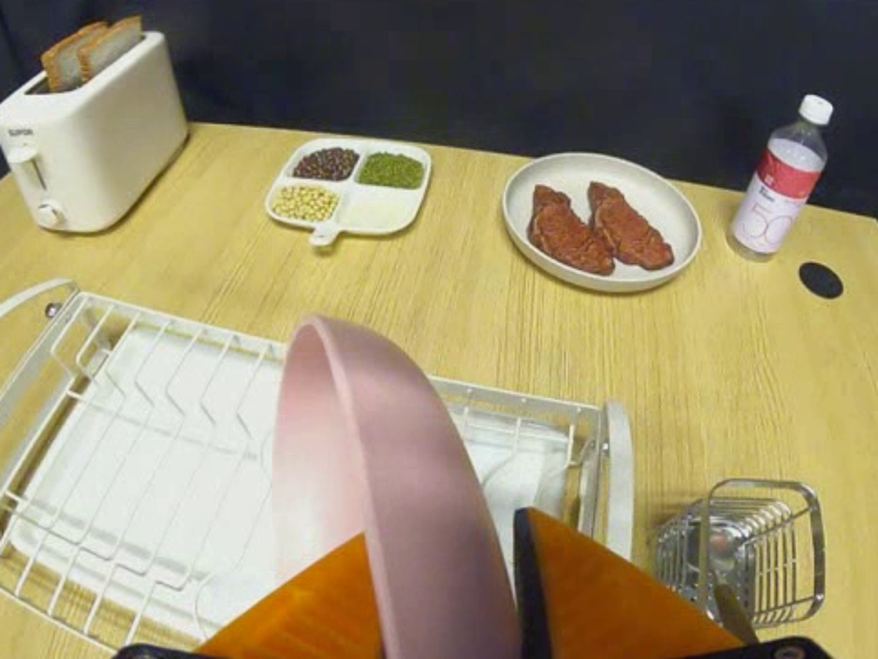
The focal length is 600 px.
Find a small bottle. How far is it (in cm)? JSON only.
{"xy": [791, 165], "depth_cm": 47.0}
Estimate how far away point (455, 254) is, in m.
0.534
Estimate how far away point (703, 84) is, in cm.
61.6
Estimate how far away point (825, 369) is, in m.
0.448
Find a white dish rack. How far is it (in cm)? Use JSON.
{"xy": [94, 508], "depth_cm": 31.7}
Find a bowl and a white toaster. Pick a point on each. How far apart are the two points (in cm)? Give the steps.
Bowl: pixel (572, 170), depth: about 61.7 cm
White toaster: pixel (94, 137), depth: about 46.1 cm
Offset across the image: about 45.4 cm
Depth offset = 61.7 - 46.1 = 15.6 cm
Straight-line distance = sqrt(offset across the image^2 + depth offset^2) = sqrt(45.4^2 + 15.6^2) = 48.0 cm
